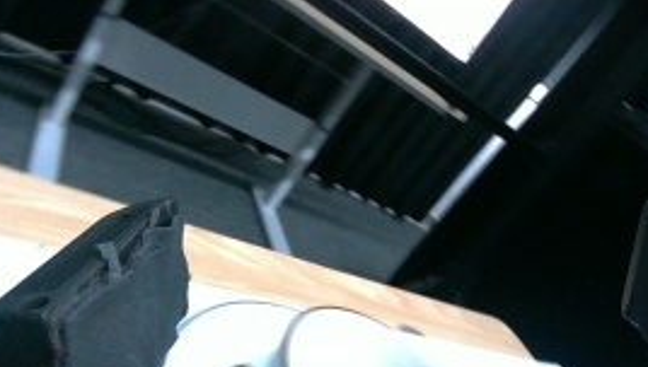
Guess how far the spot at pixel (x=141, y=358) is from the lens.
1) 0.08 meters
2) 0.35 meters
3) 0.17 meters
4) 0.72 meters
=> 1
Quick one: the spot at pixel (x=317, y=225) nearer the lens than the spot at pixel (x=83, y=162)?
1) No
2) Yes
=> 1
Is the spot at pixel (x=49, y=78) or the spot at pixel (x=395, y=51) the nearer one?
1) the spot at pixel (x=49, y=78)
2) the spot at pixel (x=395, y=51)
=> 2
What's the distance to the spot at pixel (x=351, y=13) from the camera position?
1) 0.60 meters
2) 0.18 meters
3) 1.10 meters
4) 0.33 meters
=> 3
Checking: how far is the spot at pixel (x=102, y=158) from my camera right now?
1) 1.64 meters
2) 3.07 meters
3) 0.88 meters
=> 1
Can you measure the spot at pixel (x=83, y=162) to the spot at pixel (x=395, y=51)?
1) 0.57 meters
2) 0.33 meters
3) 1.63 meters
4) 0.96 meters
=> 4
